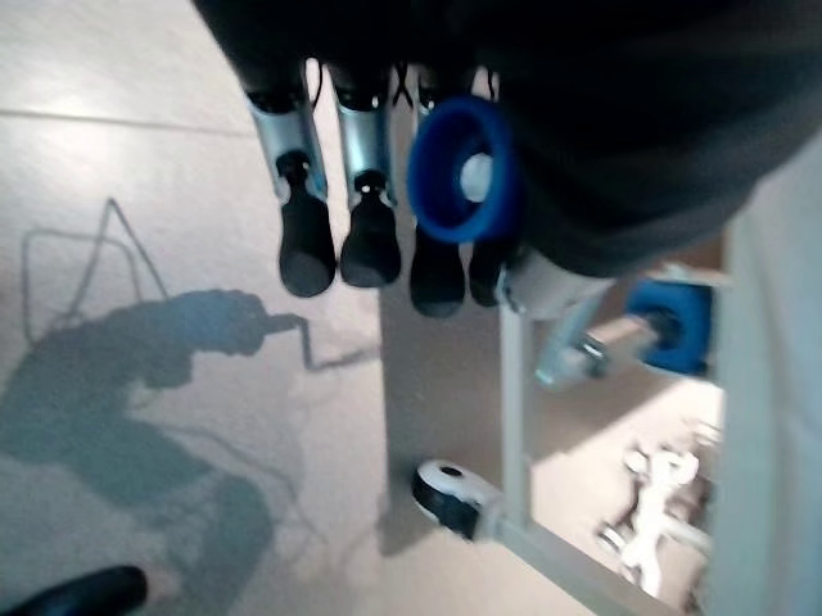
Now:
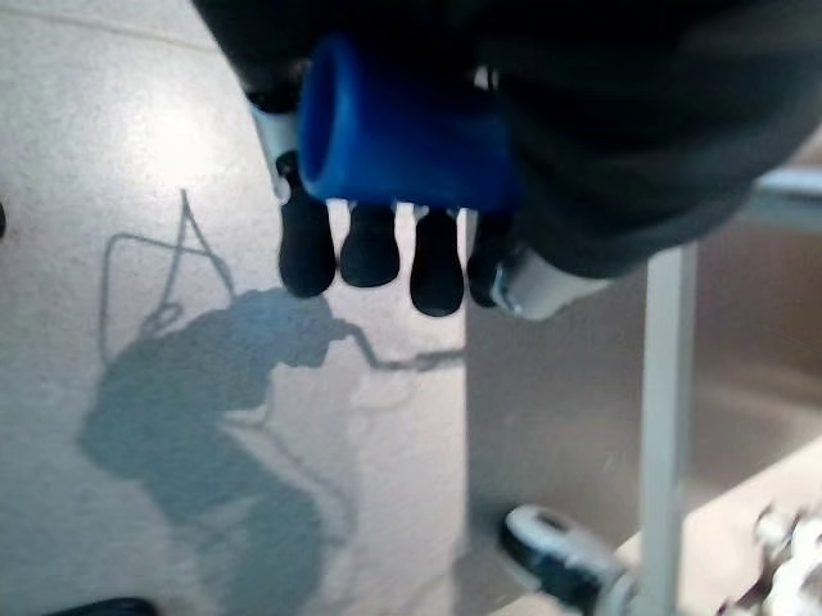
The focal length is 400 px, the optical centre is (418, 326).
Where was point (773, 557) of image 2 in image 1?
[638, 484]
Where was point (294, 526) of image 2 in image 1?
[248, 497]
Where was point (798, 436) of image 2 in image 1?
[656, 389]
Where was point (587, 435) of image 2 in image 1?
[483, 403]
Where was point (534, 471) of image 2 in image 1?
[442, 435]
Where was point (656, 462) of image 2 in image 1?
[512, 421]
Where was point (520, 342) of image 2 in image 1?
[425, 335]
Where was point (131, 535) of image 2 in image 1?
[114, 517]
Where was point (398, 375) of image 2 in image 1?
[326, 371]
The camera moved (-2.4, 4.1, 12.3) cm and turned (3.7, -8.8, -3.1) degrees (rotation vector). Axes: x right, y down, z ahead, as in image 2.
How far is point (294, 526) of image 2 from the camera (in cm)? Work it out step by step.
Same point in image 1: (248, 497)
Lens distortion: small
With the camera's turn undone = (248, 497) rotated by (-3.7, 8.8, 3.1) degrees = (304, 511)
Parallax in y = 511 − 526 = -15 px
Pixels from centre = 511 − 326 = 185 px
Depth = (focal length × move down − pixels from centre × move ahead) / parallax = (400 × 4.1 − 185 × 12.3) / (-15) = (1640 − 2275.5) / (-15) = -635.5 / (-15) = 42.4 cm
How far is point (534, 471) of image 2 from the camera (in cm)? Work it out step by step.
Same point in image 1: (442, 435)
Lens distortion: small
With the camera's turn undone = (442, 435) rotated by (-3.7, 8.8, 3.1) degrees = (499, 469)
Parallax in x = 499 − 534 = -35 px
Pixels from centre = 499 − 418 = 81 px
Depth = (focal length × move right − pixels from centre × move ahead) / parallax = (400 × (-2.4) − 81 × 12.3) / (-35) = (-960 − 996.3) / (-35) = -1956.3 / (-35) = 55.9 cm
